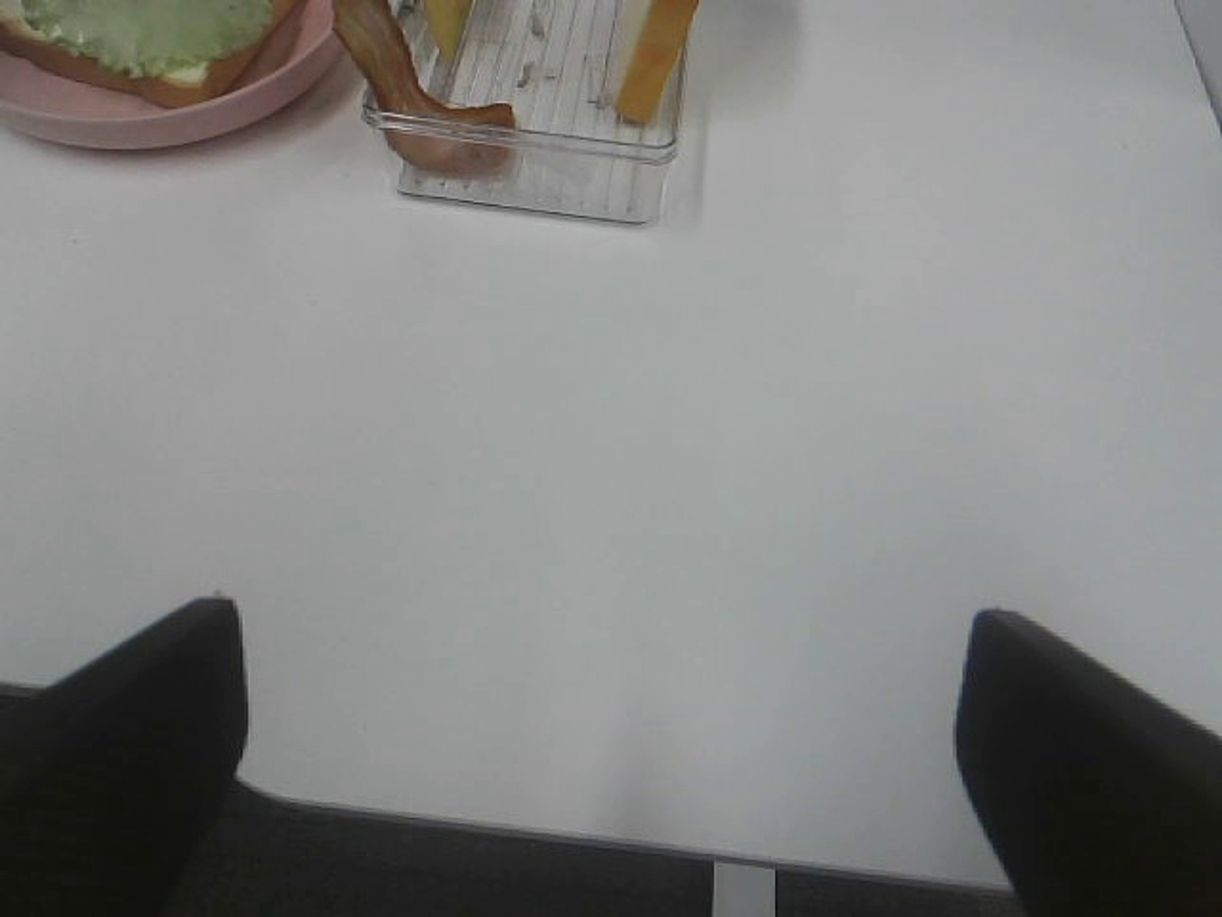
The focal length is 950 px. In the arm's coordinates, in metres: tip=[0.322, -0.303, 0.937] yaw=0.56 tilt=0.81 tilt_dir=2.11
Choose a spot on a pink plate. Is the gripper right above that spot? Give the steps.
Pink plate: pixel (48, 106)
Spot straight below the gripper: (584, 797)
Offset right in the image ≈ -0.243 m
Offset up in the image ≈ 0.295 m
Image right, in the arm's axes = (cos(yaw), sin(yaw)) = (cos(0.56), sin(0.56)) = (0.847, 0.531)
Image up, in the arm's axes = (-sin(yaw), cos(yaw)) = (-0.531, 0.847)
Move = offset right * image right + offset up * image up = -0.243 * (0.847, 0.531) + 0.295 * (-0.531, 0.847) = (-0.362, 0.121) m
Target = tip + move = (0.322, -0.303) + (-0.362, 0.121) = (-0.040, -0.182) m
Length of the move = sqrt((-0.362)^2 + 0.121^2) = 0.382 m
Lined up (within 0.02 m)? 0.382 >= 0.02, so no
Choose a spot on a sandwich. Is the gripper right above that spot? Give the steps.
Sandwich: pixel (172, 52)
Spot straight below the gripper: (584, 797)
Offset right in the image ≈ -0.184 m
Offset up in the image ≈ 0.311 m
Image right, in the arm's axes = (cos(yaw), sin(yaw)) = (cos(0.56), sin(0.56)) = (0.847, 0.531)
Image up, in the arm's axes = (-sin(yaw), cos(yaw)) = (-0.531, 0.847)
Move = offset right * image right + offset up * image up = -0.184 * (0.847, 0.531) + 0.311 * (-0.531, 0.847) = (-0.321, 0.166) m
Target = tip + move = (0.322, -0.303) + (-0.321, 0.166) = (0.001, -0.137) m
Length of the move = sqrt((-0.321)^2 + 0.166^2) = 0.361 m
Lined up (within 0.02 m)? 0.361 >= 0.02, so no
